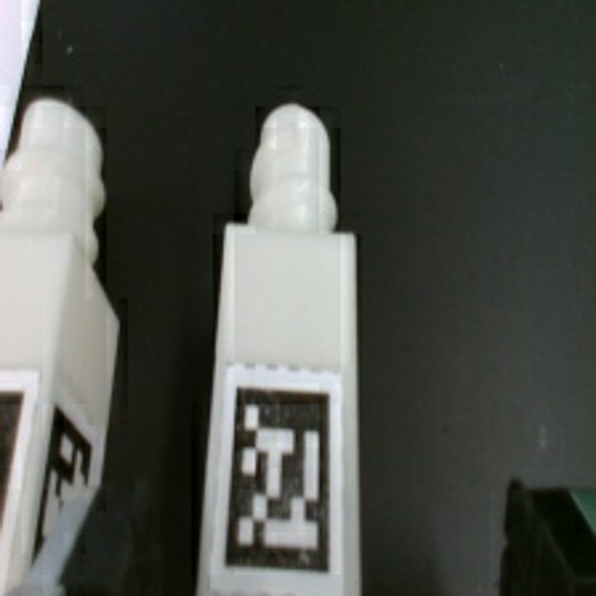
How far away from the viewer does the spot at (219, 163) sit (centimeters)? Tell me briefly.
Somewhere near 13.6 centimetres.
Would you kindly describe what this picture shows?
It is a close-up view of a dark surface with pale, block-like parts that have bumpy, rounded ends and printed square-patterned labels.
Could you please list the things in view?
Two whitish pieces with rounded, ridged tips and black-and-white markers, a dark surface, a pale item at the top left corner, and a dark object with a green part at the lower right.
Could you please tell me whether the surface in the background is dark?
Yes, it is dark.
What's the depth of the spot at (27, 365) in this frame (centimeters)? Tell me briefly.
8.5 centimetres.
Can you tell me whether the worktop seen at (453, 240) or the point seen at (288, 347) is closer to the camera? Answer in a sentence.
Pretty sure it's the point seen at (288, 347).
